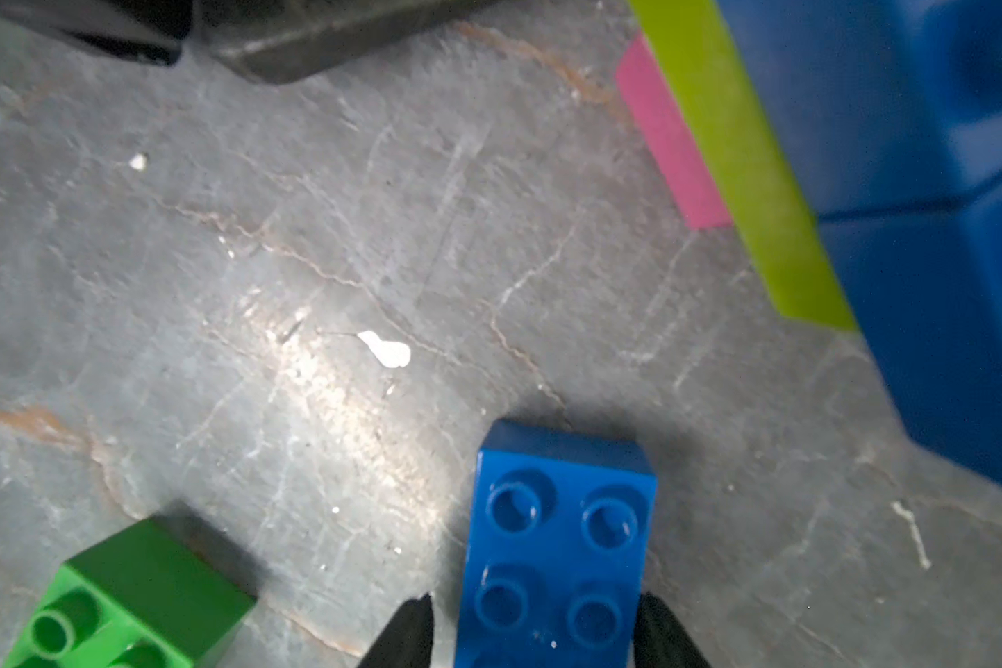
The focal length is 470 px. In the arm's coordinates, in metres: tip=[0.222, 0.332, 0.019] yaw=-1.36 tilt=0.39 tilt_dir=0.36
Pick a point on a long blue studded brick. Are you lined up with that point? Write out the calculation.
Long blue studded brick: at (562, 517)
Where the gripper would land: (537, 622)
Gap right in the image ≈ 0.005 m
Gap up in the image ≈ 0.027 m
Image right, in the arm's axes = (cos(yaw), sin(yaw)) = (cos(-1.36), sin(-1.36)) = (0.209, -0.978)
Image up, in the arm's axes = (-sin(yaw), cos(yaw)) = (0.978, 0.209)
Move = gap right · image right + gap up · image up = 0.005 · (0.209, -0.978) + 0.027 · (0.978, 0.209) = (0.027, 0.001) m
New position = tip + move = (0.222, 0.332) + (0.027, 0.001) = (0.249, 0.333) m
Distance to move = √(0.027² + 0.001²) = 0.027 m
Lined up (within 0.02 m)? 0.027 ≥ 0.02, so no
